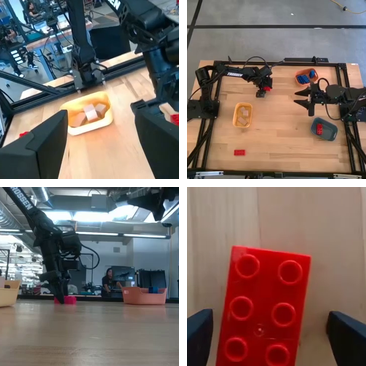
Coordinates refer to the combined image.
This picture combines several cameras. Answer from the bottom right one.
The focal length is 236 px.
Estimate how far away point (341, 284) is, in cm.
10.7
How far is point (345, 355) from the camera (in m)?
0.090
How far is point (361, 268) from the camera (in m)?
0.106
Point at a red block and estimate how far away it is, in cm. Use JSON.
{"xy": [265, 331], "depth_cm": 9.2}
